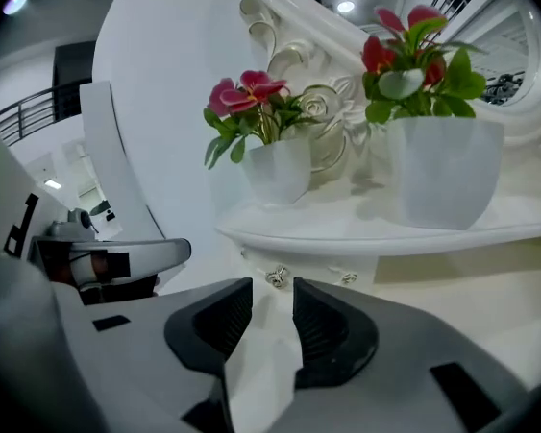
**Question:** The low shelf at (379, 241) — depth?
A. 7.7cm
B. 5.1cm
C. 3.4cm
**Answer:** A. 7.7cm

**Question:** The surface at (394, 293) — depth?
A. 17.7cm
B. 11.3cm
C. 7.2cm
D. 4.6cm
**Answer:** B. 11.3cm

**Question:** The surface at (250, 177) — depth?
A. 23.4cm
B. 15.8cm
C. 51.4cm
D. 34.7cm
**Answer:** B. 15.8cm

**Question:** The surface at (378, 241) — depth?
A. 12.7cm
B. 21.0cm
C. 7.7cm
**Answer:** C. 7.7cm

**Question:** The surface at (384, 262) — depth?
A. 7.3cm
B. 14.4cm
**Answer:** B. 14.4cm

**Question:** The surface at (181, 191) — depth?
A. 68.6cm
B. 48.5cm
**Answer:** B. 48.5cm

